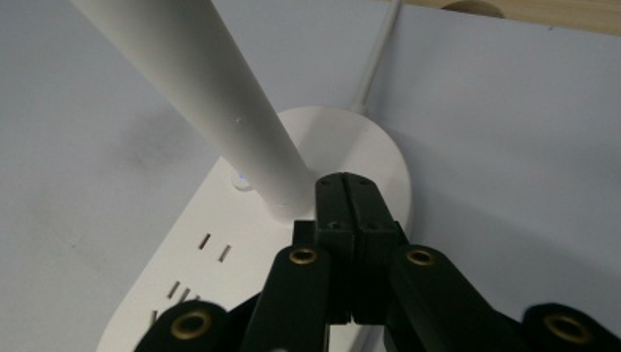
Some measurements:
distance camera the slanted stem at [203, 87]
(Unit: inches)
approximately 3.1 in
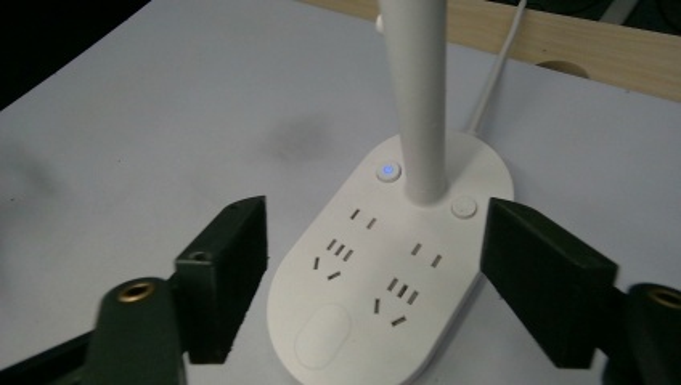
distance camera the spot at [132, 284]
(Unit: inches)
approximately 2.6 in
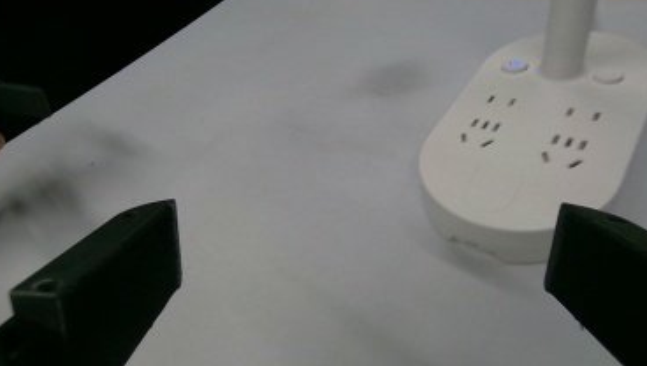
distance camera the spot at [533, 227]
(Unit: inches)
approximately 6.7 in
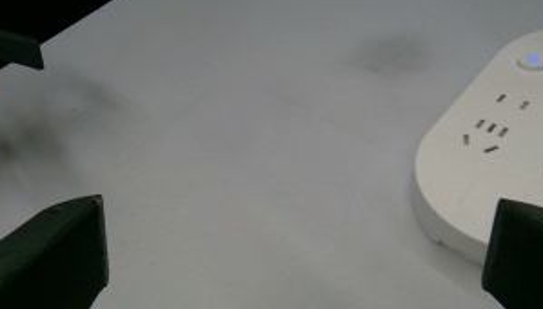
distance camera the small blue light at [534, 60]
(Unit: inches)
approximately 9.7 in
